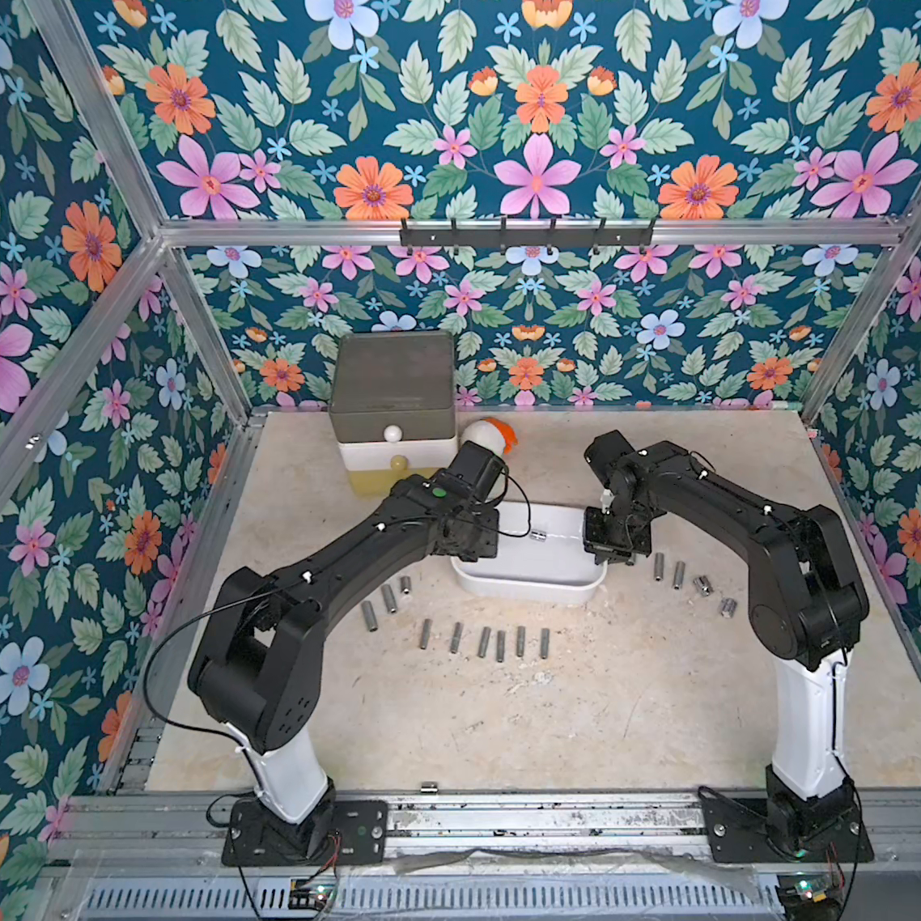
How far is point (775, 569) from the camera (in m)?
0.539
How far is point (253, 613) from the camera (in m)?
0.497
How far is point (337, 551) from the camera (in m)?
0.537
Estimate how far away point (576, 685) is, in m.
0.879
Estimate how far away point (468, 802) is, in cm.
78.0
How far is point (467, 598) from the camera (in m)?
0.958
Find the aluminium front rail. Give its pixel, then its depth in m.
(565, 856), 0.735 m
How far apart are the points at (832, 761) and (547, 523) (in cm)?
51.9
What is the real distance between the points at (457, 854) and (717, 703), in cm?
41.3
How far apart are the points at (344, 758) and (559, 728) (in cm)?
30.2
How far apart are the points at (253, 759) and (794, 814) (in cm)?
57.6
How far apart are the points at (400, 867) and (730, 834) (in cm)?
41.4
